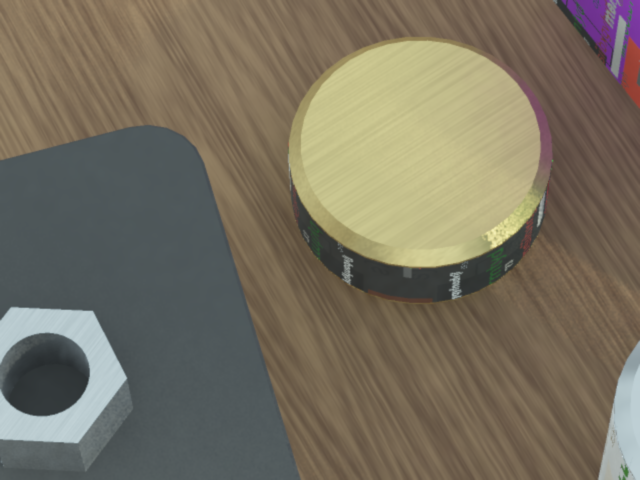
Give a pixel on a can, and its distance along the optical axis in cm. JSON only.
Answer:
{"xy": [419, 169], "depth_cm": 81.8}

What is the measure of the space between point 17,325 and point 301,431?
0.151 m

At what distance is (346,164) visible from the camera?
2.687 feet

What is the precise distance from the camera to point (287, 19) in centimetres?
88.6

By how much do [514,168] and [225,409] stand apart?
16.2cm

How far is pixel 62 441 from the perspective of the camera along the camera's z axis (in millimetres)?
674

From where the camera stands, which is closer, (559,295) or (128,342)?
(128,342)

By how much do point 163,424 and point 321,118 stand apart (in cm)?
16.3

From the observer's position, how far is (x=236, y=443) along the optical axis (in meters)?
0.695

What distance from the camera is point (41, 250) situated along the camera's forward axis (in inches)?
28.48

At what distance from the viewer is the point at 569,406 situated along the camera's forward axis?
0.817m

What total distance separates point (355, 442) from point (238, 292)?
0.374ft

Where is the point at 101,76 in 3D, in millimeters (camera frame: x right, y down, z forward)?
(-75, -56, 877)

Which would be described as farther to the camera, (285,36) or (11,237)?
(285,36)

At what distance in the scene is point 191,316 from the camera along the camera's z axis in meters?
0.713

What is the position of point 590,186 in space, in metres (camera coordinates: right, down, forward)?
(0.090, -0.018, 0.853)

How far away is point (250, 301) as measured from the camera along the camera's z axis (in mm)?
837

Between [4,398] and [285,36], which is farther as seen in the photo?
[285,36]
